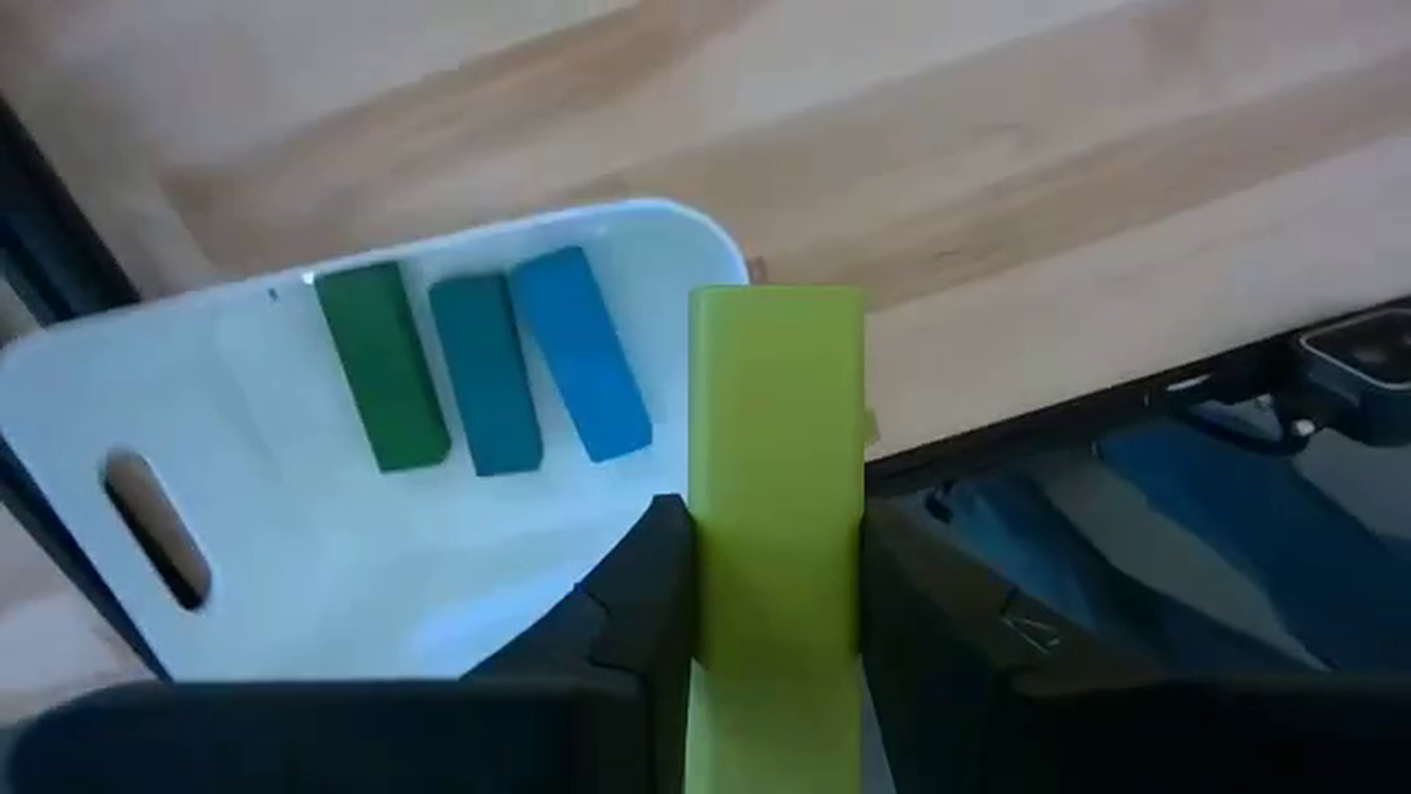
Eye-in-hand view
<question>If you measured the blue bar @ [587, 349] with a tape, what would you get along its longest side in cm?</question>
<answer>7.6cm.</answer>
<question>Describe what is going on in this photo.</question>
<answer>A dark gripper holds a lime-green bar in front of the camera. Behind it, a white tray on a light wooden surface holds three more bars in dark green, teal and blue. Blue and grey shapes can be seen past the edge of the surface on the right.</answer>
<question>will need to grip the blue bar @ [587, 349], how wide is it
I need it in cm.</question>
<answer>2.6cm.</answer>
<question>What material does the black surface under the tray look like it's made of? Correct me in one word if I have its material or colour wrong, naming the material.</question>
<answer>Wood</answer>
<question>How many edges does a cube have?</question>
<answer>A cube has twelve edges.</answer>
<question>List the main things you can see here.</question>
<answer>Coloured bars, white tray, wooden surface, black gripper</answer>
